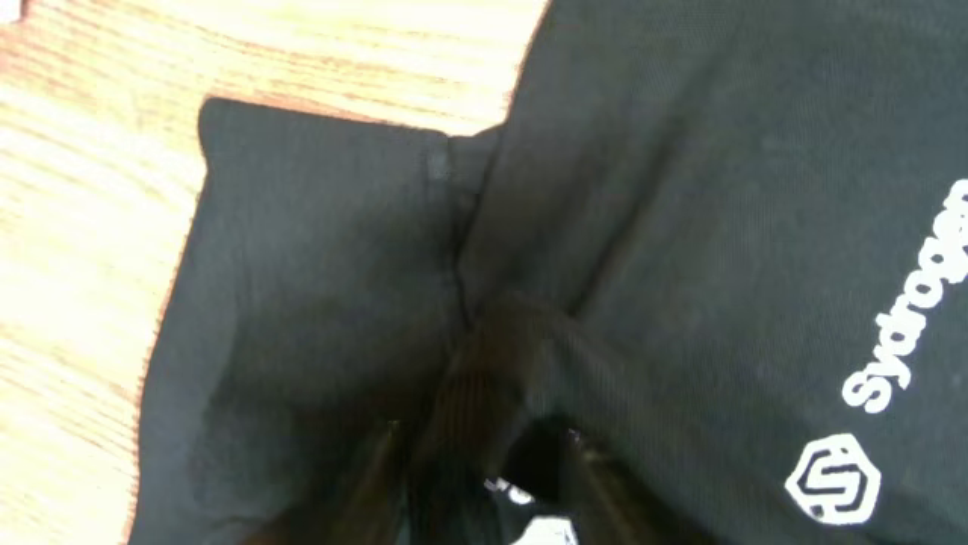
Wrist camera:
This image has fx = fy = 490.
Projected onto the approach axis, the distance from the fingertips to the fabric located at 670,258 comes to 5.1 centimetres.
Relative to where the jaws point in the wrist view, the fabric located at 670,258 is 1.7 centimetres up.
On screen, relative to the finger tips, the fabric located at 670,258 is higher.
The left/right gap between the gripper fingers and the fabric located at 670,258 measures 5.1 centimetres to the right.
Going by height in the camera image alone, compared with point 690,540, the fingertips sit higher.
